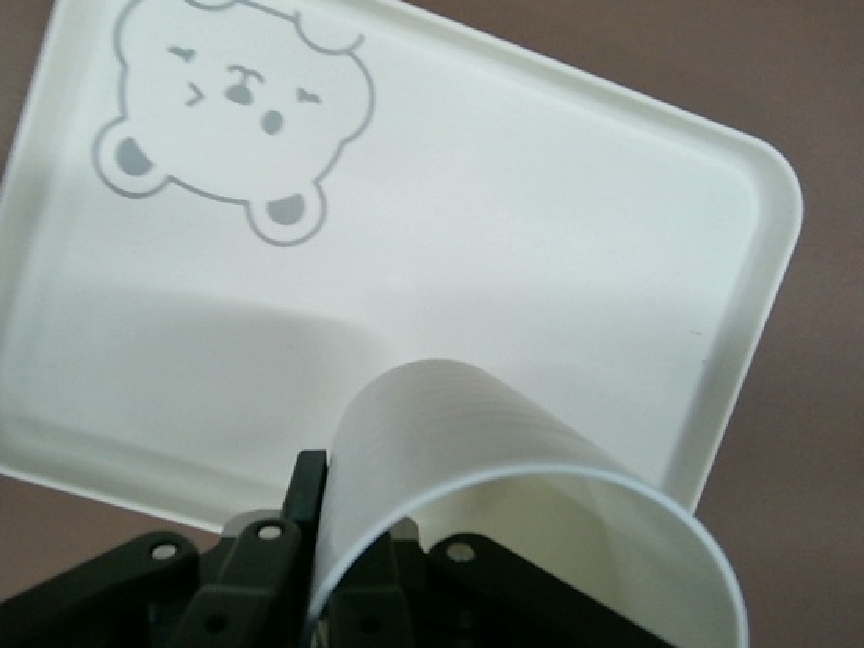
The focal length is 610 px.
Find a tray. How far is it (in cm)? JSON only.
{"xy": [489, 257], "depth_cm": 25.2}
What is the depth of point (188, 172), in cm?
23.8
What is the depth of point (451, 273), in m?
0.25
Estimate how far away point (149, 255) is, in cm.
24.0
